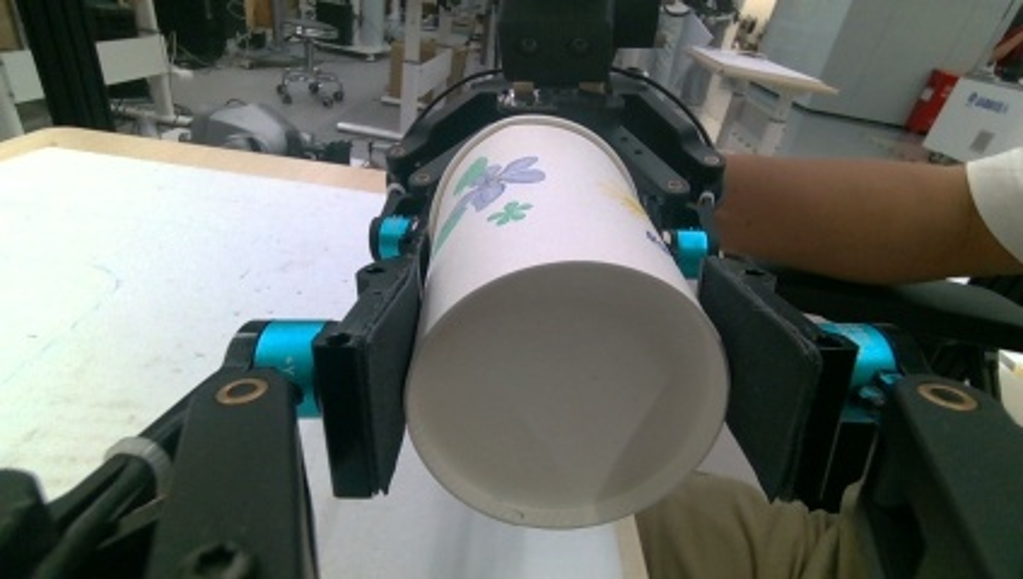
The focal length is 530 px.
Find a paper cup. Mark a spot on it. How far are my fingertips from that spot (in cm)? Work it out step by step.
Where the fingertips would meet: at (556, 324), depth ≈ 11.4 cm
Paper cup: at (565, 394), depth ≈ 8.2 cm
Forward = object depth - fingertip depth = 8.2 - 11.4 = -3.2 cm
Right of the fingertips ≈ -0.1 cm
Down from the fingertips ≈ 0.9 cm
Straight-line distance = √(forward² + right² + down²) = √((-3.2)² + (-0.1)² + 0.9²) = 3.3 cm
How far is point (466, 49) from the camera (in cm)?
321.0
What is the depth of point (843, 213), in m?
0.320
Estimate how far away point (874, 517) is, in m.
0.065
